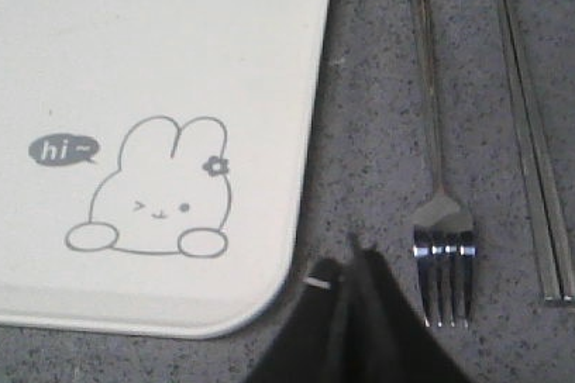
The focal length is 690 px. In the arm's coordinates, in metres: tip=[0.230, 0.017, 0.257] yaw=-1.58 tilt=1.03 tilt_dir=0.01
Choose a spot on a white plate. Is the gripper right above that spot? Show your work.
White plate: pixel (106, 49)
Going straight down, the gripper lands: below the picture
Offset right in the picture ≈ -0.128 m
Offset up in the picture ≈ 0.202 m
Picture right, in the arm's axes = (cos(yaw), sin(yaw)) = (cos(-1.58), sin(-1.58)) = (-0.009, -1.000)
Picture up, in the arm's axes = (-sin(yaw), cos(yaw)) = (1.000, -0.009)
Move = offset right * picture right + offset up * picture up = -0.128 * (-0.009, -1.000) + 0.202 * (1.000, -0.009) = (0.203, 0.126) m
New position = tip + move = (0.230, 0.017) + (0.203, 0.126) = (0.433, 0.143) m
Length of the move = sqrt(0.203^2 + 0.126^2) = 0.239 m
Lined up (within 0.02 m)? 0.239 >= 0.02, so no
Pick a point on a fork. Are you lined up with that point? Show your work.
Fork: pixel (444, 248)
Going straight down, the gripper lands: below the picture
Offset right in the picture ≈ 0.031 m
Offset up in the picture ≈ 0.085 m
Picture right, in the arm's axes = (cos(yaw), sin(yaw)) = (cos(-1.58), sin(-1.58)) = (-0.009, -1.000)
Picture up, in the arm's axes = (-sin(yaw), cos(yaw)) = (1.000, -0.009)
Move = offset right * picture right + offset up * picture up = 0.031 * (-0.009, -1.000) + 0.085 * (1.000, -0.009) = (0.085, -0.032) m
New position = tip + move = (0.230, 0.017) + (0.085, -0.032) = (0.315, -0.015) m
Length of the move = sqrt(0.085^2 + (-0.032)^2) = 0.091 m
Lined up (within 0.02 m)? 0.091 >= 0.02, so no
